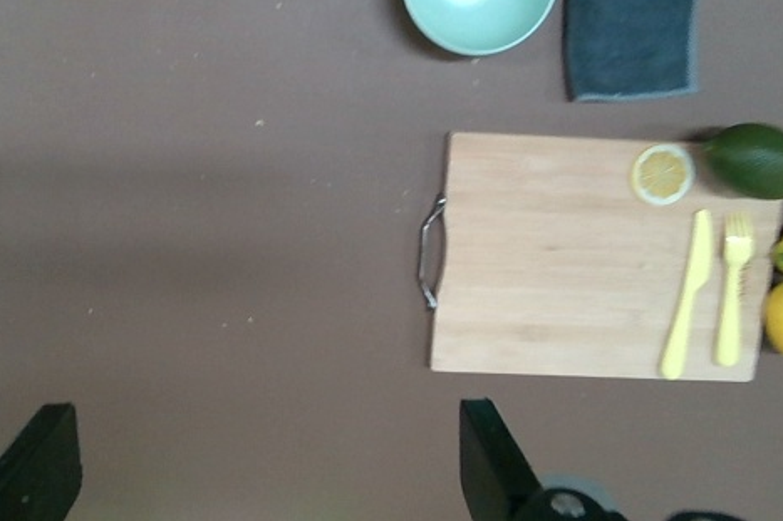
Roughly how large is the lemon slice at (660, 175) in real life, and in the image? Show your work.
Actual size ≈ 5.9 cm
Endpoints: (631, 175), (693, 175)
Apparent size = 693 - 631 = 62 px
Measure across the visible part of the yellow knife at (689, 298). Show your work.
Actual size ≈ 16.8 cm
Endpoints: (671, 379), (708, 214)
Apparent size = sqrt((708 - 671)^2 + (379 - 214)^2) = 169 px
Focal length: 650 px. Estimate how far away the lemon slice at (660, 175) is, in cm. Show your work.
Depth = focal length * actual size / apparent size = 650 * 5.9 / 62 = 61.9 cm
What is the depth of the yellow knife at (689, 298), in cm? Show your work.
Depth = focal length * actual size / apparent size = 650 * 16.8 / 169 = 64.6 cm
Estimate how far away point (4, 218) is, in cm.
61.6
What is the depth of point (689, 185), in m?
0.609
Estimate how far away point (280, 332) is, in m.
0.638
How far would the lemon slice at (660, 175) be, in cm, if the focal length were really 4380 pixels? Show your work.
Depth = focal length * actual size / apparent size = 4380 * 5.9 / 62 = 416.8 cm
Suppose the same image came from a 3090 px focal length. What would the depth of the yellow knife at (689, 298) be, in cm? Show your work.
Depth = focal length * actual size / apparent size = 3090 * 16.8 / 169 = 307.2 cm
